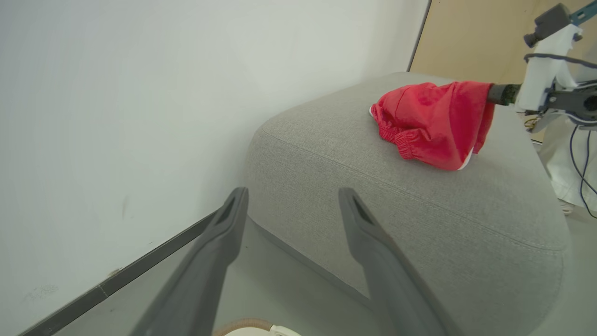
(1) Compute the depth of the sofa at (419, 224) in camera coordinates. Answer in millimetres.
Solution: I'd estimate 296 millimetres.
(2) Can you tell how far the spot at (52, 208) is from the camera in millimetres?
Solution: Its depth is about 324 millimetres.
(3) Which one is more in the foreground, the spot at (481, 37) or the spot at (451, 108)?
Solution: The spot at (451, 108), by the look of it.
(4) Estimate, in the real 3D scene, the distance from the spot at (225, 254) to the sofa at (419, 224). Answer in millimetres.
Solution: About 290 millimetres apart.
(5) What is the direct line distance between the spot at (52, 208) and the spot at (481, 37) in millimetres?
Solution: ~2049 millimetres
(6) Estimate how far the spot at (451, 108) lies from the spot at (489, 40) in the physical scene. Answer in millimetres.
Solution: About 1621 millimetres apart.
